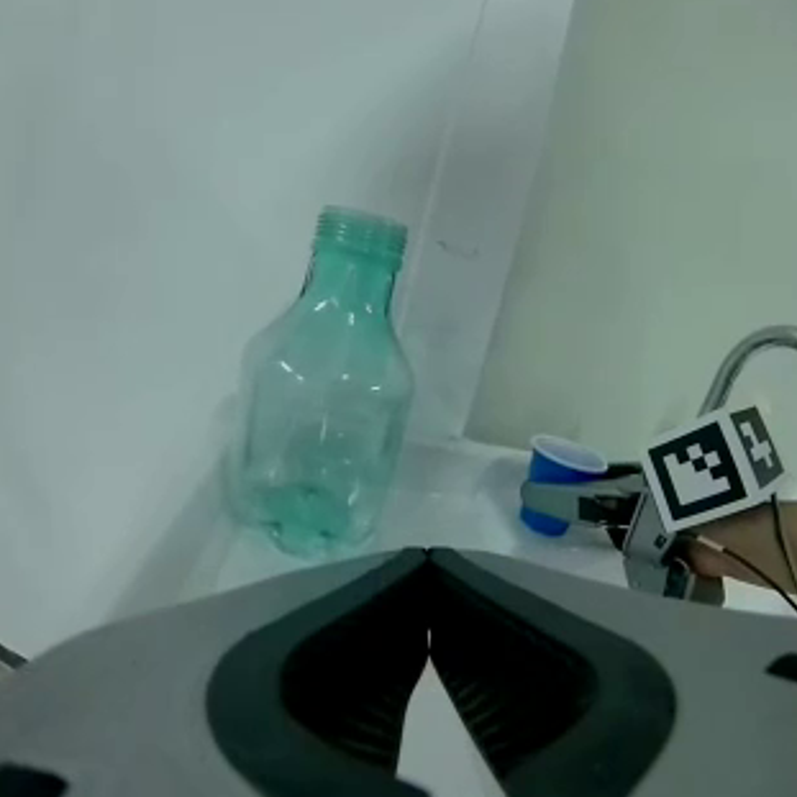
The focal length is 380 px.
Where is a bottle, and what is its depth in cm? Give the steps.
Location: (324, 375)
Edge pixels: (245, 370), (412, 396)
Apparent size = √((412 - 245)² + (396 - 370)²) = 169 px
Actual size ≈ 12.0 cm
Distance = focal length · actual size / apparent size = 380 · 12.0 / 169 = 27.0 cm
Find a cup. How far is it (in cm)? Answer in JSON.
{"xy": [557, 462], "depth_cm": 33.2}
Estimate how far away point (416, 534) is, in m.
0.313
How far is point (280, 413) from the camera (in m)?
0.247
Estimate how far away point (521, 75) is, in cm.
34.4
